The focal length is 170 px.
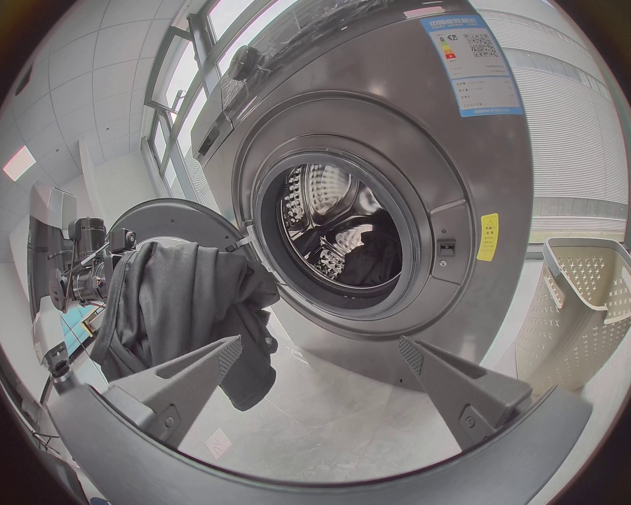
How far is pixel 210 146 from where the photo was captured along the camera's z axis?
0.993 feet

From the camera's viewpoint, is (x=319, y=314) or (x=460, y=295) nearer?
(x=460, y=295)

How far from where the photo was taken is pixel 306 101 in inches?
6.53

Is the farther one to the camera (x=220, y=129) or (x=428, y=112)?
(x=220, y=129)

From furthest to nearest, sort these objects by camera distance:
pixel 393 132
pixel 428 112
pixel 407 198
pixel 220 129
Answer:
pixel 220 129, pixel 407 198, pixel 393 132, pixel 428 112

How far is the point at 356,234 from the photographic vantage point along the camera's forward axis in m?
0.57

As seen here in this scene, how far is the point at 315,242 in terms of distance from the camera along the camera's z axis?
619mm

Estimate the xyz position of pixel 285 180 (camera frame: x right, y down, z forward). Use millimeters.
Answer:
(-62, -143, 326)

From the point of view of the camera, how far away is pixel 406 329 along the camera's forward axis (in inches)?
10.57

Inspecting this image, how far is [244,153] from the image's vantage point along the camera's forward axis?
0.27 metres

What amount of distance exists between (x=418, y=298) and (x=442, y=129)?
8.52 inches

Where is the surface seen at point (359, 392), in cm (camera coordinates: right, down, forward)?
(13.0, 42.6, 41.8)

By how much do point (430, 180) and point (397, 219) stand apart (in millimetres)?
58

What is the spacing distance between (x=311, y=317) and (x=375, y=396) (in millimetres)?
316

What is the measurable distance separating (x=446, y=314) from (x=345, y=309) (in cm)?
19.6

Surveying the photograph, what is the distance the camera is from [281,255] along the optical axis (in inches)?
16.07

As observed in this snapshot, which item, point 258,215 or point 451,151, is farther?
point 258,215

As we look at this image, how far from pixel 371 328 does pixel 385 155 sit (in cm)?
30.9

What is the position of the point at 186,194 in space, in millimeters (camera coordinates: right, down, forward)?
(-1856, -829, 2001)

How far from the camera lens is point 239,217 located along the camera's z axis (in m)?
0.39

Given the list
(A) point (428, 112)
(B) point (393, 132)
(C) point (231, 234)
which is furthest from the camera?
(C) point (231, 234)

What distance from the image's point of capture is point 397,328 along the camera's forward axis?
0.922 ft

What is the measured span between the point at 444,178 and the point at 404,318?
0.22m
